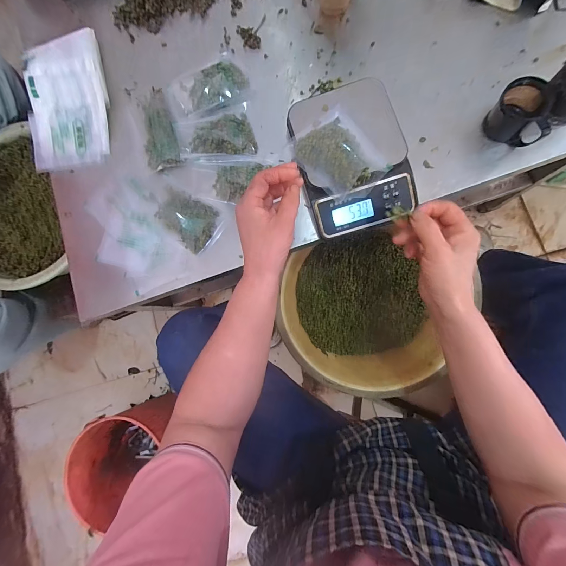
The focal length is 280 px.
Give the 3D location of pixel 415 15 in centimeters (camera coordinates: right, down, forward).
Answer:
(22.6, -45.4, 47.7)

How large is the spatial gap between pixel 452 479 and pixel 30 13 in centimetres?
114.5

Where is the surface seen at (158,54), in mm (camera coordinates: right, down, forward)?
(-238, -435, 534)

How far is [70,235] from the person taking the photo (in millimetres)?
509

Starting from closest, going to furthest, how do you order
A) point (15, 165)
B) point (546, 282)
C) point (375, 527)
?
point (375, 527) → point (546, 282) → point (15, 165)

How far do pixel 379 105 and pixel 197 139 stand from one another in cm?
30.1

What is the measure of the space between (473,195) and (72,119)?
853 millimetres

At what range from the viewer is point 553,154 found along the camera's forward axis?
0.41 meters

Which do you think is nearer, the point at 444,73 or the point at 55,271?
the point at 444,73

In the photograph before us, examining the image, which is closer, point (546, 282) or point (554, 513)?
point (554, 513)

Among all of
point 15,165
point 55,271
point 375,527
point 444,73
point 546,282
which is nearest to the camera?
point 375,527

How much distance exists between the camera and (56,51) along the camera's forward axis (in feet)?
1.68

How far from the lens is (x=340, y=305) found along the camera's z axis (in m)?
0.62

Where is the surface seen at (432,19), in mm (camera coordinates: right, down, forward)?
(253, -445, 473)

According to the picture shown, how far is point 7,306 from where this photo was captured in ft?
2.05

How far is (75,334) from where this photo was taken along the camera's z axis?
1.00 m

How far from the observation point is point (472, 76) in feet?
1.49

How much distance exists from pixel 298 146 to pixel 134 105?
34.6 centimetres

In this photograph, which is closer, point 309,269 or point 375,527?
point 375,527

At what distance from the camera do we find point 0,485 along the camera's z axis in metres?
1.01

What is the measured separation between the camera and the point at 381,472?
34.7 centimetres

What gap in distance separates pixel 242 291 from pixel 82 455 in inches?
29.01

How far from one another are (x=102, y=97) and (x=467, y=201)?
31.24 inches
